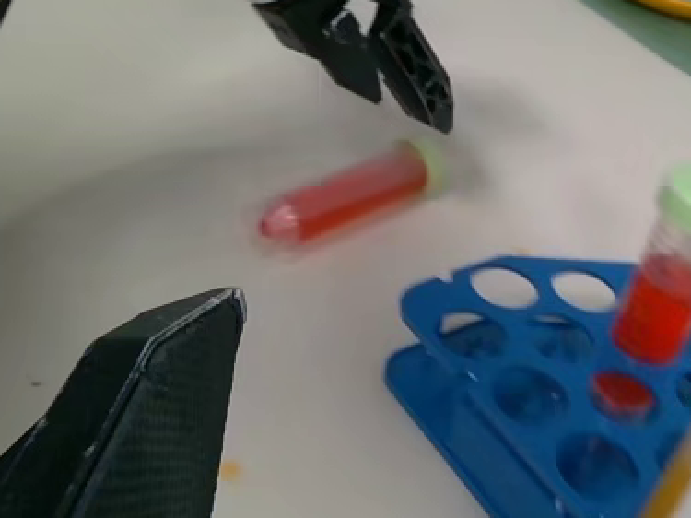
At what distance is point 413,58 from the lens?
0.371 meters

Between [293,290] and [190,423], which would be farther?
[293,290]

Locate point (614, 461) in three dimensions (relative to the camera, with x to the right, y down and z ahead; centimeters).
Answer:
(9.5, 7.2, 24.7)

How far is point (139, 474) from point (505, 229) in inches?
14.21

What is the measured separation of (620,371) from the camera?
271 millimetres

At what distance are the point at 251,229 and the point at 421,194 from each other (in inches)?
4.02

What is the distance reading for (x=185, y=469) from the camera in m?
0.080

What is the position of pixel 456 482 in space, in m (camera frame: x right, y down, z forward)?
(0.043, 0.087, 0.280)

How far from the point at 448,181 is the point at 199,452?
375 mm

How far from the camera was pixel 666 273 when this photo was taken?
0.251m

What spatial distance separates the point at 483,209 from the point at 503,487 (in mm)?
199

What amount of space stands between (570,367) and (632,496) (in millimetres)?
57

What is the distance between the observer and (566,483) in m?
0.246

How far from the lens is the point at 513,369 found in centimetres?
27.0

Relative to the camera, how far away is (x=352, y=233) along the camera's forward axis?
15.56 inches

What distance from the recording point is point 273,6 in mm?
346

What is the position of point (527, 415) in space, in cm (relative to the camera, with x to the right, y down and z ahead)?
(6.7, 5.8, 26.2)

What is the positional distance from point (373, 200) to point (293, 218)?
0.167 ft

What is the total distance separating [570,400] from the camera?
0.839ft
